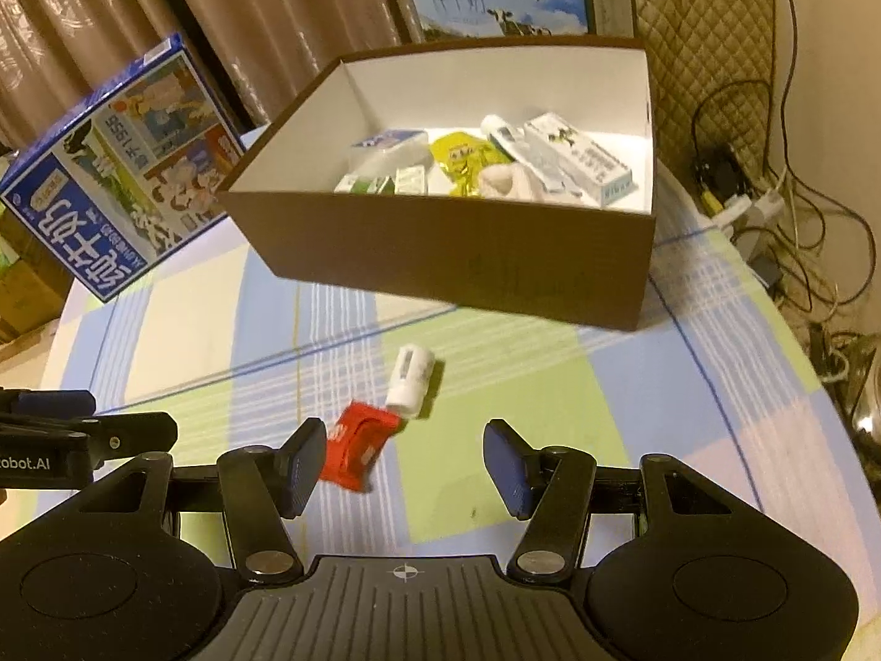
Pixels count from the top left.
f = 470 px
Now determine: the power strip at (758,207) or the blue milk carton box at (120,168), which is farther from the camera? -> The power strip, I'd say.
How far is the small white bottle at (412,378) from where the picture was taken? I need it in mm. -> I'd say 317 mm.
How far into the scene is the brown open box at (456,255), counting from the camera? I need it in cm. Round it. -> That's 31 cm.
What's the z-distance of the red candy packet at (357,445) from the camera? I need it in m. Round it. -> Approximately 0.31 m.
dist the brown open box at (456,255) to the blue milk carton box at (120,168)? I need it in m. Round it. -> Looks like 0.39 m.
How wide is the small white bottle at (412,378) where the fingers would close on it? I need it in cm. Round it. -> 3 cm
